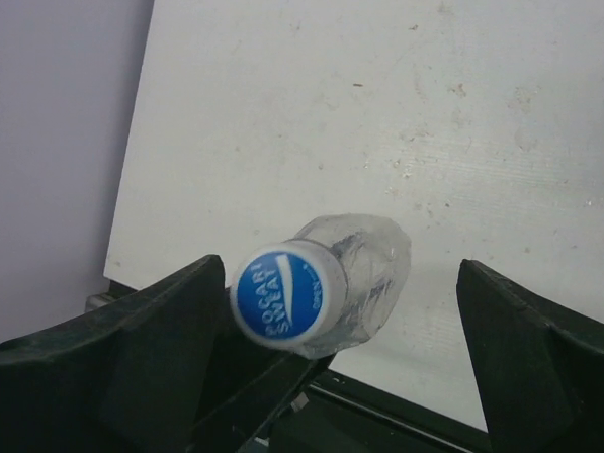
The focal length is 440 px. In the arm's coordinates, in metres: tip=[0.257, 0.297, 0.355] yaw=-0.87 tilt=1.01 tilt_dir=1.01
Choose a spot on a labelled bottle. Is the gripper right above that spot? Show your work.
Labelled bottle: at (317, 285)
Where the gripper would land: (339, 263)
Error right in the picture ≈ 0.010 m, ignoring height (the point only appears left of the landing spot because of the viewpoint)
Error up in the picture ≈ -0.004 m
Picture right, in the arm's axes = (cos(yaw), sin(yaw)) = (cos(-0.87), sin(-0.87)) = (0.645, -0.764)
Picture up, in the arm's axes = (-sin(yaw), cos(yaw)) = (0.764, 0.645)
Move = error right × picture right + error up × picture up = 0.010 × (0.645, -0.764) + (-0.004) × (0.764, 0.645) = (0.003, -0.010) m
Goal = tip + move = (0.257, 0.297) + (0.003, -0.010) = (0.260, 0.287) m
Length of the move = √(0.003² + (-0.010)²) = 0.010 m
Lined up (within 0.02 m)? 0.010 < 0.02, so yes
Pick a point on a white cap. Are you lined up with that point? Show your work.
White cap: at (289, 281)
Where the gripper would land: (339, 263)
Error right in the picture ≈ 0.002 m
Error up in the picture ≈ -0.003 m
Picture right, in the arm's axes = (cos(yaw), sin(yaw)) = (cos(-0.87), sin(-0.87)) = (0.645, -0.764)
Picture up, in the arm's axes = (-sin(yaw), cos(yaw)) = (0.764, 0.645)
Move = error right × picture right + error up × picture up = 0.002 × (0.645, -0.764) + (-0.003) × (0.764, 0.645) = (-0.001, -0.003) m
Goal = tip + move = (0.257, 0.297) + (-0.001, -0.003) = (0.256, 0.294) m
Length of the move = √((-0.001)² + (-0.003)²) = 0.003 m
Lined up (within 0.02 m)? 0.003 < 0.02, so yes
